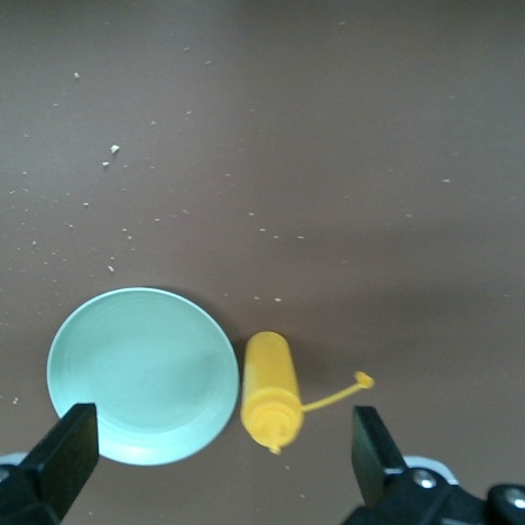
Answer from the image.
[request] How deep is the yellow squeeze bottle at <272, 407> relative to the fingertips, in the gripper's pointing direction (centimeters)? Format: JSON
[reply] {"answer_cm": 16.1}
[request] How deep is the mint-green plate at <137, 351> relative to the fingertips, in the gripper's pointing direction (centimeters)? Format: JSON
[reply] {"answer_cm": 29.9}
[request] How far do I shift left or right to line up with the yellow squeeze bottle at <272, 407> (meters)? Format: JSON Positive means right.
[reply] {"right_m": 0.022}
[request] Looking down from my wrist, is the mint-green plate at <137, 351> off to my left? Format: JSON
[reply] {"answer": true}
